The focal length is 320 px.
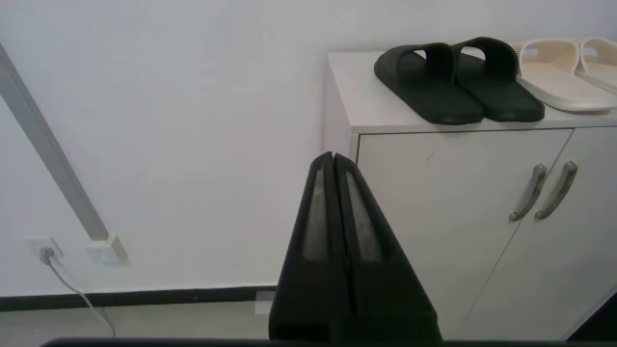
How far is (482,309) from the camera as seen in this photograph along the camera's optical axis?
508 mm

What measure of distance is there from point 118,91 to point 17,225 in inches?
16.00

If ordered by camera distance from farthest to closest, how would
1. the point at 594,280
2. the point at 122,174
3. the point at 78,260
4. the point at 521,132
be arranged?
the point at 78,260 > the point at 122,174 > the point at 594,280 > the point at 521,132

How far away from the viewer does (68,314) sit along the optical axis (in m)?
0.798

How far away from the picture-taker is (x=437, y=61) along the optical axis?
36.5 cm

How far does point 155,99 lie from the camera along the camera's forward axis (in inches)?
20.00

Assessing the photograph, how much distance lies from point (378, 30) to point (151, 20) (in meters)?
0.333

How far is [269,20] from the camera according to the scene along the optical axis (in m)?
0.457

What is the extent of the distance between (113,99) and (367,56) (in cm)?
40.7

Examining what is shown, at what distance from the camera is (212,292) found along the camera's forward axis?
2.646ft

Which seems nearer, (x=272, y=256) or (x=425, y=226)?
(x=425, y=226)

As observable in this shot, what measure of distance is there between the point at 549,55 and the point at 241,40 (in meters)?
0.409

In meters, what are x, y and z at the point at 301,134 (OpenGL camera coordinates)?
(-0.006, 0.080, -0.559)

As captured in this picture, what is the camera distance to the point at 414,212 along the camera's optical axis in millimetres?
356

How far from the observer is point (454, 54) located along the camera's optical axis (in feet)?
1.136

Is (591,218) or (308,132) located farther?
(308,132)

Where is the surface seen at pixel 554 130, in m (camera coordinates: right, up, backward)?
(0.249, 0.049, -0.306)

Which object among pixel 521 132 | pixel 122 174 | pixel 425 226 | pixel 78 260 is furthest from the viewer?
pixel 78 260

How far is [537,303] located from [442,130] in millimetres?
413

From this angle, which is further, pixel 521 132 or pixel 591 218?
pixel 591 218

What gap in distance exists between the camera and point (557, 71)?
1.200 feet

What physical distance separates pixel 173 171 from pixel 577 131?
59.3 cm

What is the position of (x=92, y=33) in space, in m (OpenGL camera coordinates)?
(-0.305, 0.211, -0.447)
